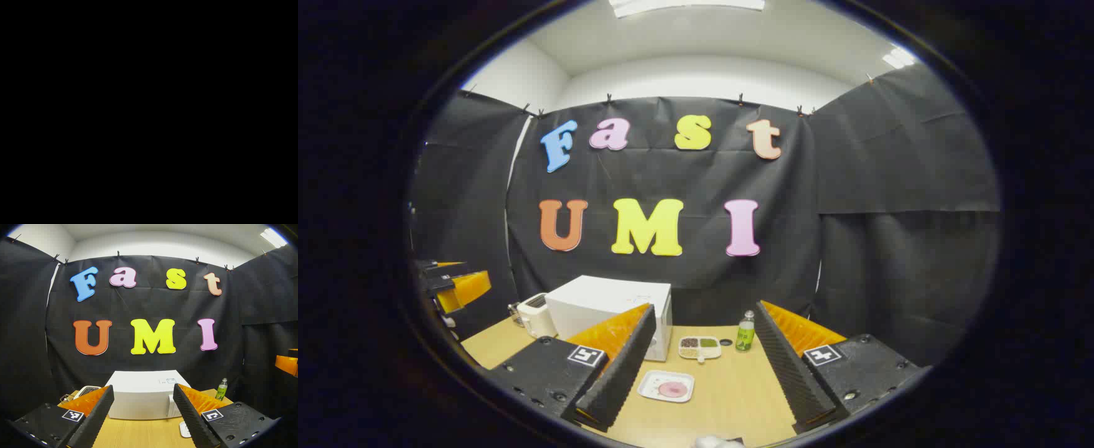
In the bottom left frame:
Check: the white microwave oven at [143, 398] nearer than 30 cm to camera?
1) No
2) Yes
1
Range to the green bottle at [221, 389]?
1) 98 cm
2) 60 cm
2
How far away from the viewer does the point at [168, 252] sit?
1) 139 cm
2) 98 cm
2
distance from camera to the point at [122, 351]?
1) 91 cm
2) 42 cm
1
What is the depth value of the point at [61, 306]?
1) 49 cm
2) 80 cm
2
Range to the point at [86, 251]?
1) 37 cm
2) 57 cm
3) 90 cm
3
